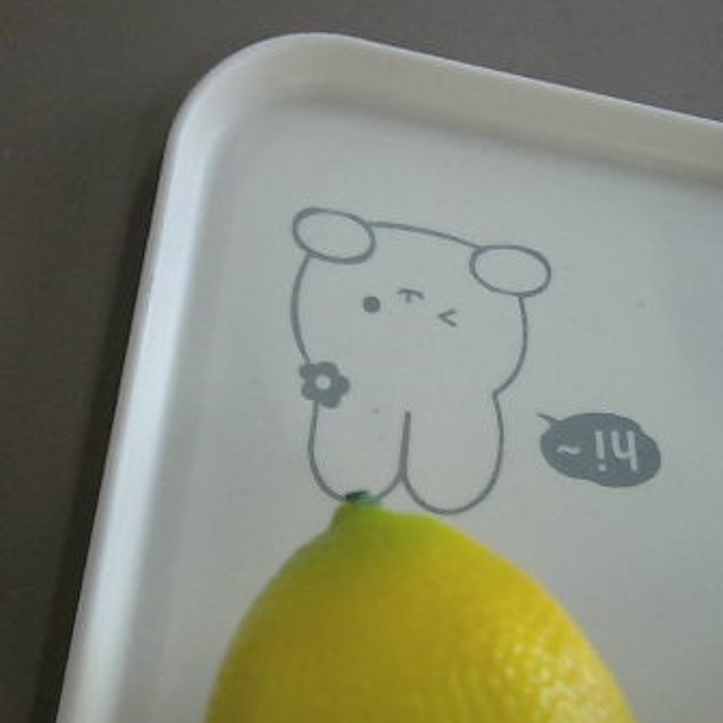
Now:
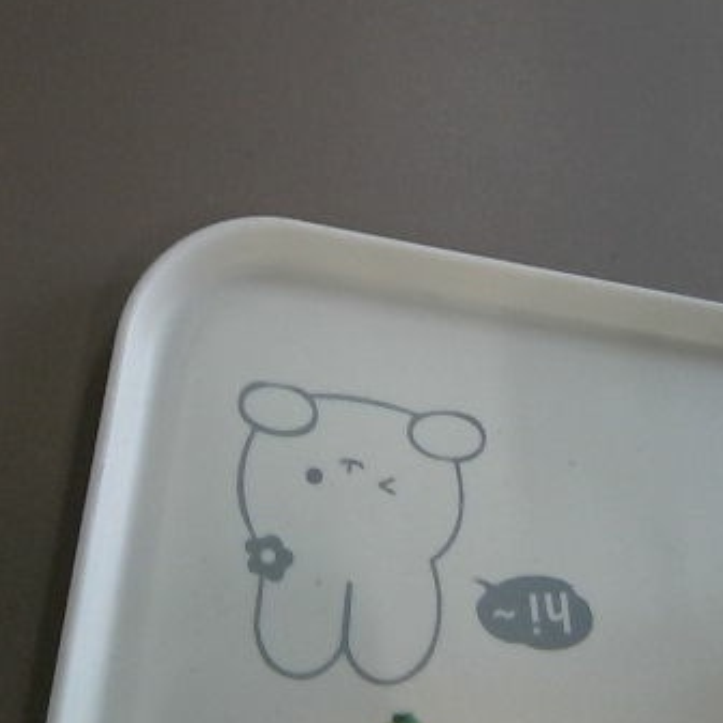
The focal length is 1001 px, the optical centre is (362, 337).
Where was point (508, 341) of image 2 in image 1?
[575, 173]
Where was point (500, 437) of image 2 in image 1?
[567, 274]
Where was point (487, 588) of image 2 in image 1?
[551, 423]
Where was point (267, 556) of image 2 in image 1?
[322, 382]
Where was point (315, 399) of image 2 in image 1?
[372, 227]
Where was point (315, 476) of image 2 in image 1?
[372, 305]
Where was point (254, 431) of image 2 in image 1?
[309, 257]
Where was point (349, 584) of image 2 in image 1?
[407, 413]
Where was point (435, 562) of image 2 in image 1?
[497, 396]
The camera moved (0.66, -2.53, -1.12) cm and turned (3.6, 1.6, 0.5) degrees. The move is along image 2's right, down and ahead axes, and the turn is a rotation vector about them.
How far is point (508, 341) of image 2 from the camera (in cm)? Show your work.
Match in image 1: (575, 173)
Lens distortion: small
Without the rotation = (575, 173) rotated by (-3.6, -1.6, -0.5) degrees = (543, 236)
Disparity in y = 236 - 341 = -105 px
Pixels from centre = 236 - 337 = -101 px
Depth = (focal length * move down - pixels from centre * move ahead) / disparity = (1001 * (-2.53) - (-101) * (-1.12)) / (-105) = (-2532.53 - 113.12) / (-105) = -2645.65 / (-105) = 25.2 cm
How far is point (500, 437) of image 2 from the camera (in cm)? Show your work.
Match in image 1: (567, 274)
Lens distortion: small
Without the rotation = (567, 274) rotated by (-3.6, -1.6, -0.5) degrees = (537, 335)
Disparity in y = 335 - 437 = -102 px
Pixels from centre = 335 - 337 = -2 px
Depth = (focal length * move down - pixels from centre * move ahead) / disparity = (1001 * (-2.53) - (-2) * (-1.12)) / (-102) = (-2532.53 - 2.24) / (-102) = -2534.77 / (-102) = 24.9 cm
